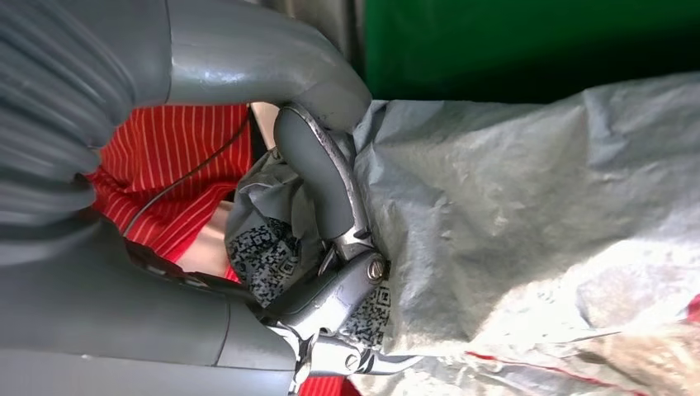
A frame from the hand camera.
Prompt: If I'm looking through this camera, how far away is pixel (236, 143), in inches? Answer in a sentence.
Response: Looking through the camera, pixel (236, 143) is about 19.7 in away.

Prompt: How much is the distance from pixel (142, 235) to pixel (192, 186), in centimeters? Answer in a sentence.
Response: A straight line from pixel (142, 235) to pixel (192, 186) would be 9.3 cm long.

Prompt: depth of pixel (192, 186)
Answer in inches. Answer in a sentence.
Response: From where the picture was taken, pixel (192, 186) is about 19.8 in away.

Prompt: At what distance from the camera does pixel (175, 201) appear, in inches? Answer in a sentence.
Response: The distance between the lens and pixel (175, 201) is 19.7 in.

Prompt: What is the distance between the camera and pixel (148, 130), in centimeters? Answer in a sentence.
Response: Pixel (148, 130) lies at roughly 46.5 cm from the camera.

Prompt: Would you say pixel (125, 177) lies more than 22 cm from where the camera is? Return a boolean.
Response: true

